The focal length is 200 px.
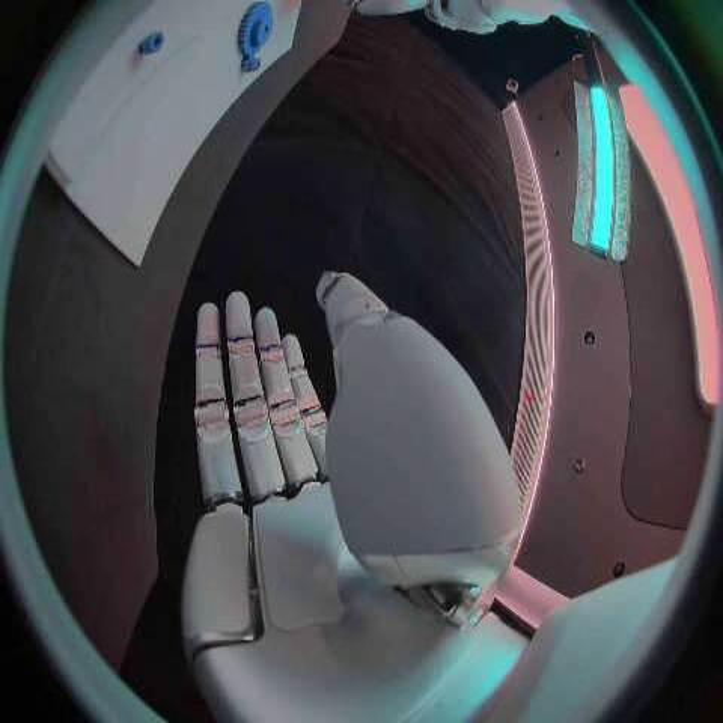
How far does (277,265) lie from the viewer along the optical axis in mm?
264

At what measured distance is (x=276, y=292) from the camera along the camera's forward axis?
26.4 centimetres

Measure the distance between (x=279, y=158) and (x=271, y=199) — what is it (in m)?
0.074

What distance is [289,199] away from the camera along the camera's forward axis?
0.269 m

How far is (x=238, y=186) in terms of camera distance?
25.1 cm

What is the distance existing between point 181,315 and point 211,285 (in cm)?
6.1

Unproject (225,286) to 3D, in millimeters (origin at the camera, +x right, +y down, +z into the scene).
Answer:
(-186, -85, 248)

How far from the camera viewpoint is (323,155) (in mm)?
280

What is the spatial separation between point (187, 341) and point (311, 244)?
0.216 meters

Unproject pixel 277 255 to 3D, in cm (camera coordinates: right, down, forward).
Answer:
(-11.2, -12.2, 26.5)

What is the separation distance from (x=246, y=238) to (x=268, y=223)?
0.038 metres

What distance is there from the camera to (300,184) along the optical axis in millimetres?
272

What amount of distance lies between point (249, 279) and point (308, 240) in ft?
0.316

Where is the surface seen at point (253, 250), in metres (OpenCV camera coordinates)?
(-0.148, -0.128, 0.257)

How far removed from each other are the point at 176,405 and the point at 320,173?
370mm

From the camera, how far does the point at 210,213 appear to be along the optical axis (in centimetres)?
23.9

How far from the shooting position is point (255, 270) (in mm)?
258

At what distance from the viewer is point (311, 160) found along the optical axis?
0.906ft
